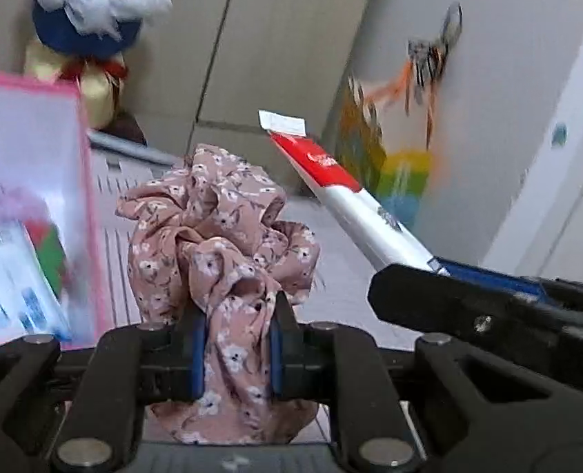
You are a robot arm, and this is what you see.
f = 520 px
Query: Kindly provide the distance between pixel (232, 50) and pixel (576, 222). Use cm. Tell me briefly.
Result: I get 82.9 cm.
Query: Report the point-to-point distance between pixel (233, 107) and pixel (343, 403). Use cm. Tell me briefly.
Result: approx 119.8 cm
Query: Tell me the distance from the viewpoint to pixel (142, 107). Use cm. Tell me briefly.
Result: It's roughly 112.2 cm from the lens.
